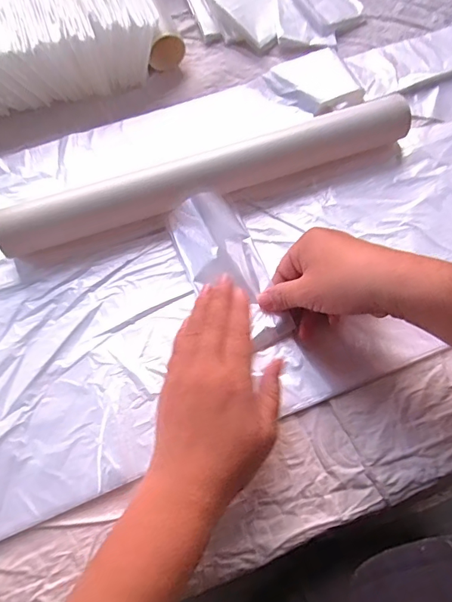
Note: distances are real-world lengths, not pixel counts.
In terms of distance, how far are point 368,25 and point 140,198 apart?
321mm

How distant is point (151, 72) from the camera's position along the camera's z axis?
0.470 metres

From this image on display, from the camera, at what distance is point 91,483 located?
31.5cm

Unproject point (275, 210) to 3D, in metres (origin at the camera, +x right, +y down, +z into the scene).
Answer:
(0.044, -0.080, 0.404)

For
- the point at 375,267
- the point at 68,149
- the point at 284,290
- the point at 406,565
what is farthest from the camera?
the point at 68,149

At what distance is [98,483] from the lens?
31.5 cm

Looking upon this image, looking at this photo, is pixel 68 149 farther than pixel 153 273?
Yes

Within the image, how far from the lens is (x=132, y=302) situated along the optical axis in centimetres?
37.0

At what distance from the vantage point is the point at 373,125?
40.8 centimetres

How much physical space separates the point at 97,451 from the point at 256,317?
0.497ft

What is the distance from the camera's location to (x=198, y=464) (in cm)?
26.7

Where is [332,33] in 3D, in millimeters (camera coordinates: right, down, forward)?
(111, -278, 475)

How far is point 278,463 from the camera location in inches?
12.84

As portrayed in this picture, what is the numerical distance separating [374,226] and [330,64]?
0.606 feet

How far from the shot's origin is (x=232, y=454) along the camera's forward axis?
27.3 centimetres

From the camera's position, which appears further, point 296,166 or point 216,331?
point 296,166

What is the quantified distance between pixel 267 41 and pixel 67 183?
9.90 inches

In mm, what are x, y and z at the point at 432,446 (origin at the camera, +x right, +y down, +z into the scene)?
(152, 107, 329)

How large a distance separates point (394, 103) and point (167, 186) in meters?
0.214

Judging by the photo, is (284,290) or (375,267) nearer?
(375,267)

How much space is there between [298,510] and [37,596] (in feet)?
0.588

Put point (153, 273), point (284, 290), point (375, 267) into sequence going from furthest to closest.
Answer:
point (153, 273) > point (284, 290) > point (375, 267)

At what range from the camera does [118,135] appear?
1.410ft
